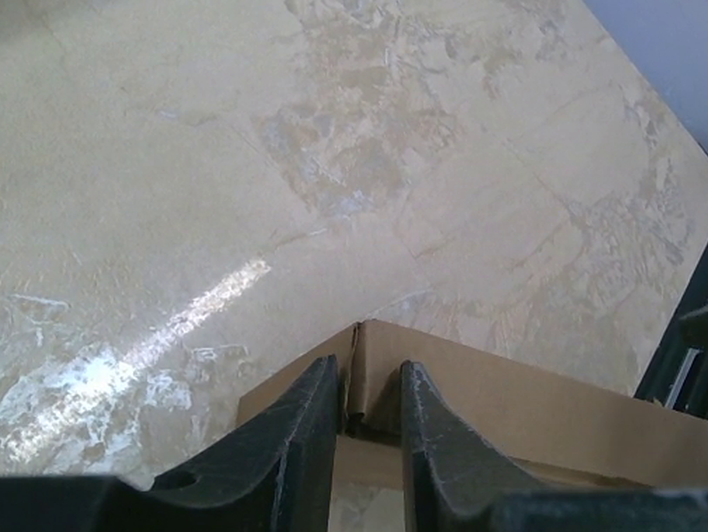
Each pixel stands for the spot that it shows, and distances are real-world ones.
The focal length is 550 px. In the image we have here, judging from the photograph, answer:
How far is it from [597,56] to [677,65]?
10.9cm

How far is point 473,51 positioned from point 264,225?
9.32 inches

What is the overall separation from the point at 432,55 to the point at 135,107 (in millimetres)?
213

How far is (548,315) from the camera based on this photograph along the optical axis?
1.172ft

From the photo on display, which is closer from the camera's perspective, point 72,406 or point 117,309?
point 72,406

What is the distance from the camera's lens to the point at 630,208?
435 mm

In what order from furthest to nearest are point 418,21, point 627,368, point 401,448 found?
point 418,21 → point 627,368 → point 401,448

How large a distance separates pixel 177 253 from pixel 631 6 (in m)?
0.517

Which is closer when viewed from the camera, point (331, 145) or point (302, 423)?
point (302, 423)

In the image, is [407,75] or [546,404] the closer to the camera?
[546,404]

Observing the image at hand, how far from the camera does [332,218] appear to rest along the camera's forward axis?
0.315 m

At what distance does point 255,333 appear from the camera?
274 mm

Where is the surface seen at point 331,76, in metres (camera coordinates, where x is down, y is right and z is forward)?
(-0.120, -0.014, 0.352)

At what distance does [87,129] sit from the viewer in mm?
277

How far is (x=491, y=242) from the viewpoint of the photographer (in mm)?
359

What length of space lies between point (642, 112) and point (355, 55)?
299mm

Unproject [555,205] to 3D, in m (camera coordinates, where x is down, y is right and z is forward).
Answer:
(-0.045, 0.151, 0.399)

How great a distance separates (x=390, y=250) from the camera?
1.063 feet

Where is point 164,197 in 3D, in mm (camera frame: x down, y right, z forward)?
(-34, -93, 280)

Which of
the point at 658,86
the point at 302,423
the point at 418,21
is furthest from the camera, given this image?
the point at 658,86

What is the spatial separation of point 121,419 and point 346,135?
0.201 m

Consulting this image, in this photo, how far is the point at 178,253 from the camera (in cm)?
27.3

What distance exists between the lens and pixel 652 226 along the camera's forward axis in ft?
1.444
